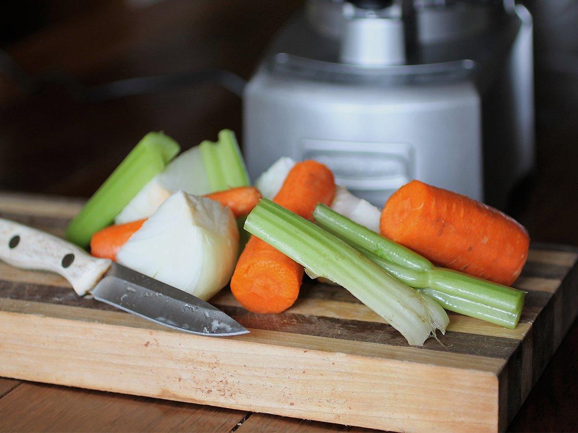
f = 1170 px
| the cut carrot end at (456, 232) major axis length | 8.7cm |
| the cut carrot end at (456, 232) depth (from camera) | 67.3cm |
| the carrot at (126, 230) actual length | 11.1cm |
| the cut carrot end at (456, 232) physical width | 4.2cm |
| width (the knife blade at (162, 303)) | 2.2cm |
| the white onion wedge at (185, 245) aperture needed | 7.0cm |
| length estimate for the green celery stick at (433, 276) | 12.9cm |
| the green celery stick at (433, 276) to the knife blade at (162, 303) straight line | 15.4cm |
